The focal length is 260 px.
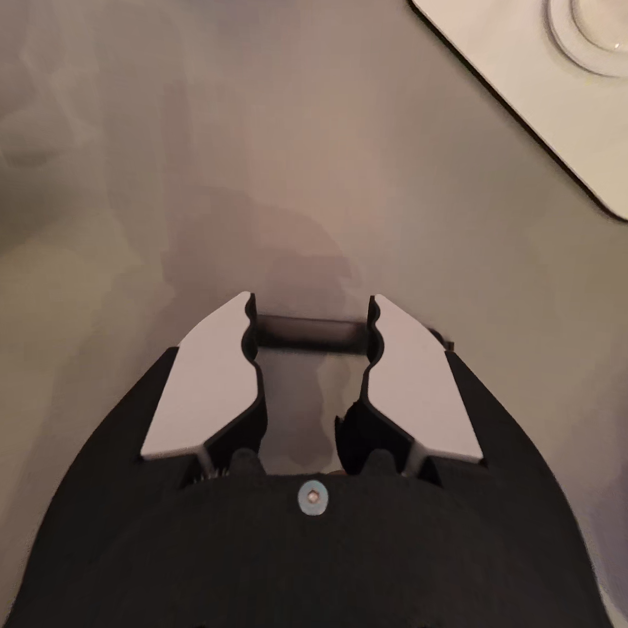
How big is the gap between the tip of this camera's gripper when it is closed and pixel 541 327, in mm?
140

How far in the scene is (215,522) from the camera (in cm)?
4.6

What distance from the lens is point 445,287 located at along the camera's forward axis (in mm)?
162

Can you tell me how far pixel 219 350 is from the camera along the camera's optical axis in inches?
3.51

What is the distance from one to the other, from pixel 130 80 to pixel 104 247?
0.362 ft

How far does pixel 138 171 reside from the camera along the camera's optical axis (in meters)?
0.170

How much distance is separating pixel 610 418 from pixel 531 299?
0.083 meters

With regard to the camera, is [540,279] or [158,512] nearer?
[158,512]

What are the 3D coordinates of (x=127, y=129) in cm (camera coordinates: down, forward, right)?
(-12.0, 17.1, -12.1)

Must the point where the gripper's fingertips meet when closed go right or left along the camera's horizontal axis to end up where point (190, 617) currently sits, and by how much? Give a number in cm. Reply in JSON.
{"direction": "left", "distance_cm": 1.7}

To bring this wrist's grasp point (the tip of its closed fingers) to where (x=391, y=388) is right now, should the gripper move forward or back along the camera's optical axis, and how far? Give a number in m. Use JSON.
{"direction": "back", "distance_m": 0.067}

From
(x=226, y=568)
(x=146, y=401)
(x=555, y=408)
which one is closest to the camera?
(x=226, y=568)

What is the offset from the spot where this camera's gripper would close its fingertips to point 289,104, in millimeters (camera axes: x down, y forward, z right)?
(-126, 25, -16)

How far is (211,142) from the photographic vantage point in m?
0.169

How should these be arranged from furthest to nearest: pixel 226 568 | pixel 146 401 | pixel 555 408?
pixel 555 408 > pixel 146 401 > pixel 226 568

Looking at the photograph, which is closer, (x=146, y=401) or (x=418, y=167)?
(x=146, y=401)

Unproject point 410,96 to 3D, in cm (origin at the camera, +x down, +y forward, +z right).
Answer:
(-13.8, 16.7, 6.1)

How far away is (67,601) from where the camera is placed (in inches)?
1.49

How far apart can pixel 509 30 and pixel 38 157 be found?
30.9 cm

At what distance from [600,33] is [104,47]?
0.306 m

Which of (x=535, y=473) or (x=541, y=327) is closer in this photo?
(x=535, y=473)

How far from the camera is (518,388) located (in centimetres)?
15.9

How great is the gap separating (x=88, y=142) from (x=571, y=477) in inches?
14.35

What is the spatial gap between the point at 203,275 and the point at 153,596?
0.151 meters

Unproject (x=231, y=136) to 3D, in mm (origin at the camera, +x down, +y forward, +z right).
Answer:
(-114, 169, -53)

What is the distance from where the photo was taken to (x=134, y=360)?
165 millimetres

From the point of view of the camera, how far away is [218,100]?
0.170 m
